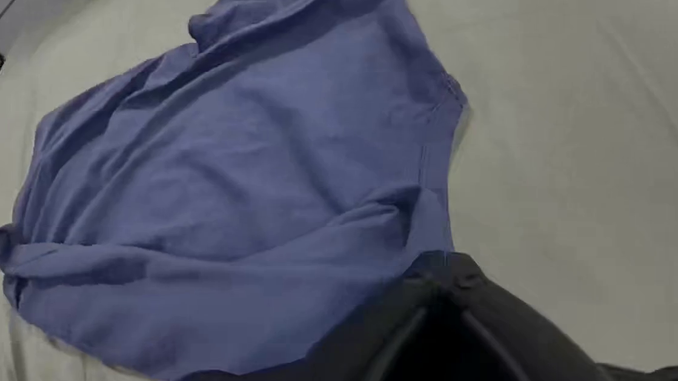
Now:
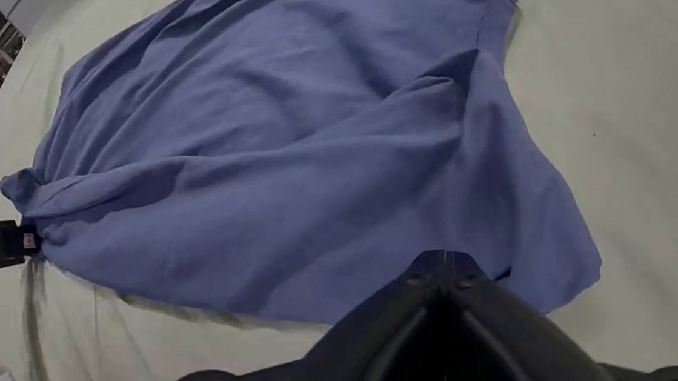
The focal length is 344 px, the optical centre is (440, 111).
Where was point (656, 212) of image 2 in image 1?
[591, 325]
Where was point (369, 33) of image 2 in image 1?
[316, 136]
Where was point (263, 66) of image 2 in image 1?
[217, 160]
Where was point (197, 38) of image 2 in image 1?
[157, 115]
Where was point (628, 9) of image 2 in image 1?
[585, 101]
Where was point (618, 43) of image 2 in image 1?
[570, 144]
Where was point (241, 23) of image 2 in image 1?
[197, 106]
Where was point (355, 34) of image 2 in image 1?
[302, 137]
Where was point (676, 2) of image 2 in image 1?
[638, 87]
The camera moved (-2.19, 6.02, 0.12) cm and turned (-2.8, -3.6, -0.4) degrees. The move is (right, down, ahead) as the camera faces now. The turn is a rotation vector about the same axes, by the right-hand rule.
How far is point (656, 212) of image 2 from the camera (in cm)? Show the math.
Same point in image 1: (591, 325)
Lens distortion: too large to triangulate
Depth ~ 15.9 cm
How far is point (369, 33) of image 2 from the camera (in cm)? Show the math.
Same point in image 1: (316, 136)
Lens distortion: small
Corrected for the turn = (316, 136) rotated by (2.8, 3.6, 0.4) degrees = (340, 118)
Shift in y = 118 - 33 = 85 px
Pixels from centre = 118 - 111 = 7 px
Depth = (focal length * move down - pixels from centre * move ahead) / shift = (344 * 6.02 - 7 * 0.12) / 85 = (2070.88 - 0.84) / 85 = 2070.04 / 85 = 24.4 cm
